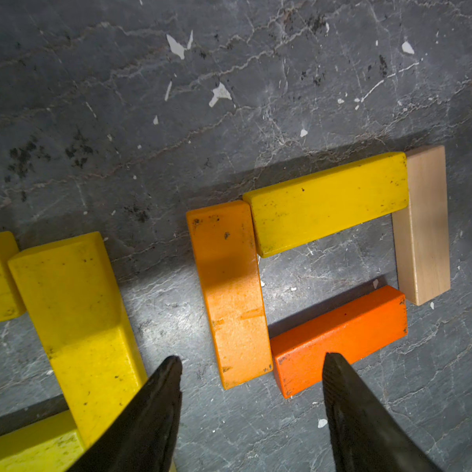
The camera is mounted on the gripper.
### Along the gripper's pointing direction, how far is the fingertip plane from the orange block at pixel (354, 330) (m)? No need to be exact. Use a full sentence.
The approach depth from the fingertips to the orange block at pixel (354, 330) is about 0.05 m.

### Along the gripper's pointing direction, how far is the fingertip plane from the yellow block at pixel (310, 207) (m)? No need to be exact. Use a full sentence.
The approach depth from the fingertips to the yellow block at pixel (310, 207) is about 0.06 m.

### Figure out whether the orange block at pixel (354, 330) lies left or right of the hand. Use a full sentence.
To reach the orange block at pixel (354, 330), the hand has to go right.

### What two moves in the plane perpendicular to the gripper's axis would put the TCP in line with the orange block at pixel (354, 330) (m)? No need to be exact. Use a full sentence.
Move the gripper 0.06 m to the right and 0.03 m down.

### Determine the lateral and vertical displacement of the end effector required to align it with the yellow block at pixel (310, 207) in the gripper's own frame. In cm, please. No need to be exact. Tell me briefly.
Go 3 cm to the right and 4 cm up.

